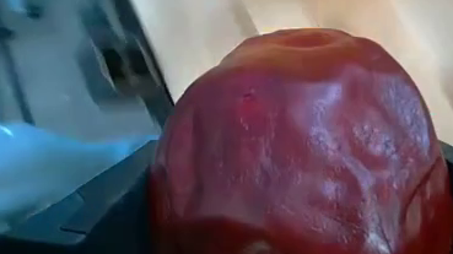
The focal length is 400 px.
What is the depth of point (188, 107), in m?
0.081
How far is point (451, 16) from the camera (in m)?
0.225
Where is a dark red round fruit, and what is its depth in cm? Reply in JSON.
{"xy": [298, 176], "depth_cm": 6.8}
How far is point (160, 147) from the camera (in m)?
0.084
